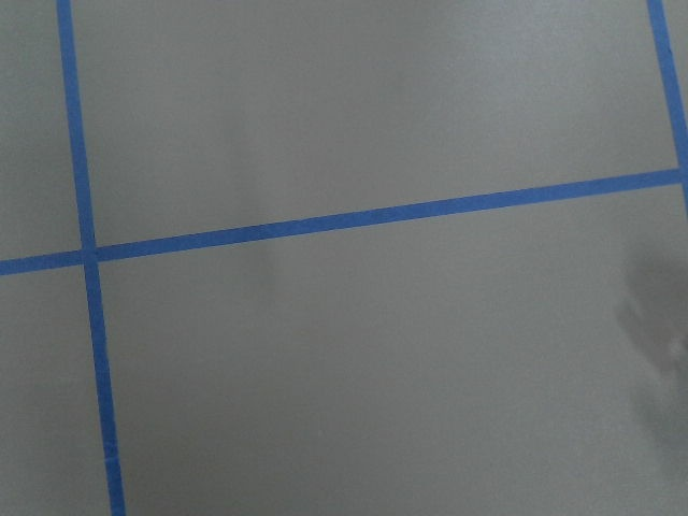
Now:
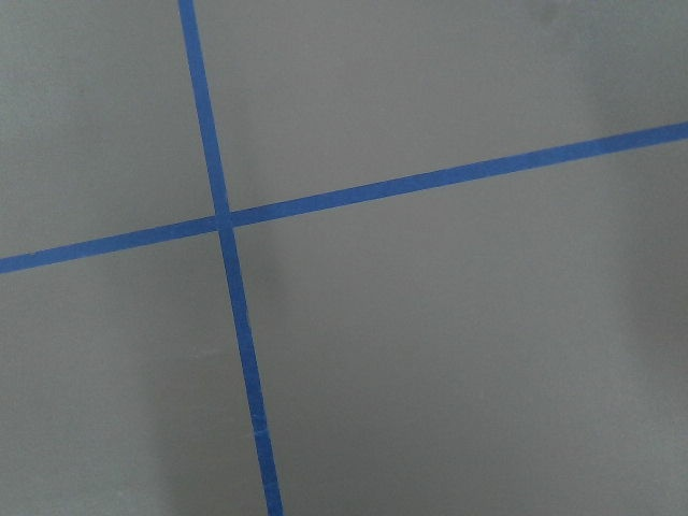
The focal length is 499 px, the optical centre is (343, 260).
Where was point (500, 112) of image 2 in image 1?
[350, 171]
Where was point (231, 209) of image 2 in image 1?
[97, 244]
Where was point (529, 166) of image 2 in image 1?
[373, 222]
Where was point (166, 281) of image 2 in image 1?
[30, 309]
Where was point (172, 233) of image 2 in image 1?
[39, 264]
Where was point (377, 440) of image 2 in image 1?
[220, 471]
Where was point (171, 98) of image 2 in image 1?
[48, 136]
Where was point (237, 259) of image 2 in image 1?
[99, 292]
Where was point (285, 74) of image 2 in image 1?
[156, 122]
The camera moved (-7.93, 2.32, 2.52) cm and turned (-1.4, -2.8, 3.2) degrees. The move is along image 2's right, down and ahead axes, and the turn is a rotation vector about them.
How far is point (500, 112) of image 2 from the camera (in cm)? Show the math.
Same point in image 1: (350, 171)
Lens distortion: small
Without the rotation = (350, 171) rotated by (1.4, 2.8, -3.2) degrees = (369, 157)
Disparity in x = 369 − 500 = -131 px
Pixels from centre = 369 − 343 = 26 px
Depth = (focal length × move right − pixels from centre × move ahead) / disparity = (499 × (-7.93) − 26 × 2.52) / (-131) = (-3957.07 − 65.52) / (-131) = -4022.59 / (-131) = 30.7 cm
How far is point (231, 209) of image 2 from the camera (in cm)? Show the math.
Same point in image 1: (97, 244)
Lens distortion: small
Without the rotation = (97, 244) rotated by (1.4, 2.8, -3.2) degrees = (126, 245)
Disparity in x = 126 − 231 = -105 px
Pixels from centre = 126 − 343 = -217 px
Depth = (focal length × move right − pixels from centre × move ahead) / disparity = (499 × (-7.93) − (-217) × 2.52) / (-105) = (-3957.07 − (-546.84)) / (-105) = -3410.23 / (-105) = 32.5 cm
